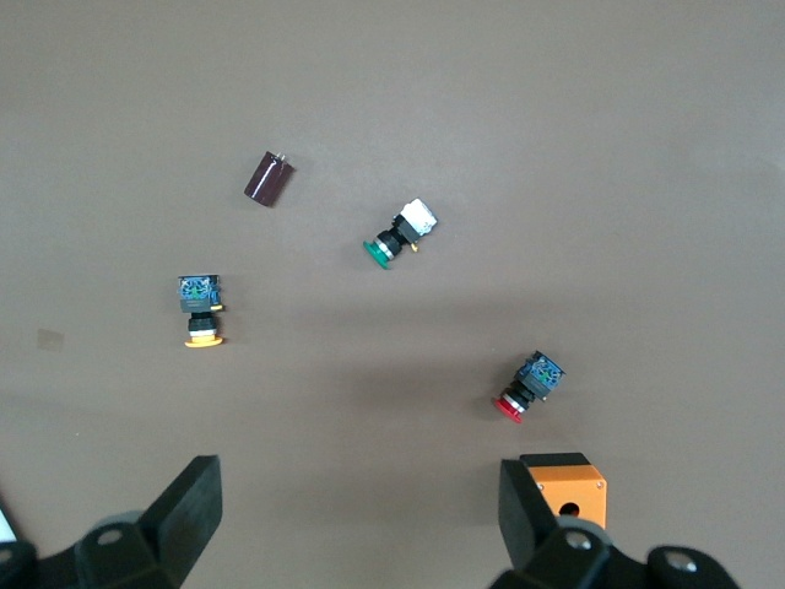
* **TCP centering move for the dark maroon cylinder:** 11.5 centimetres to the left and 14.5 centimetres up
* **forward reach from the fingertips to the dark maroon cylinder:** 35.2 centimetres
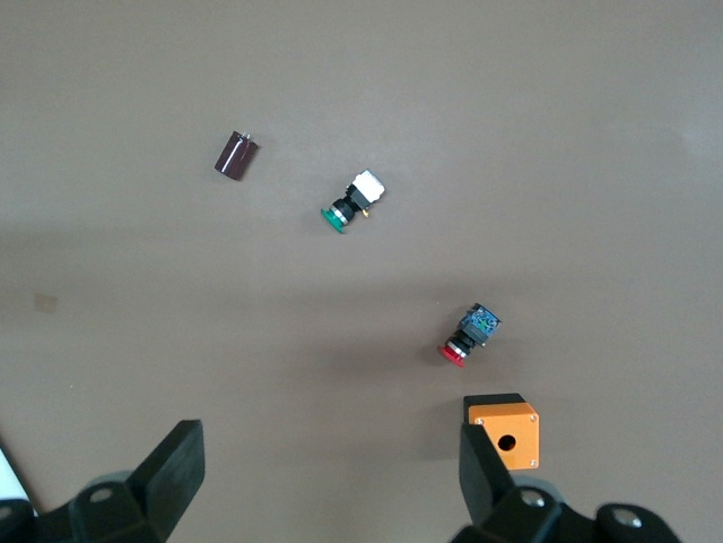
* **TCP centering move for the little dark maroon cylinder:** 13.6 centimetres to the left and 15.7 centimetres up
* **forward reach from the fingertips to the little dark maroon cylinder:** 37.7 centimetres
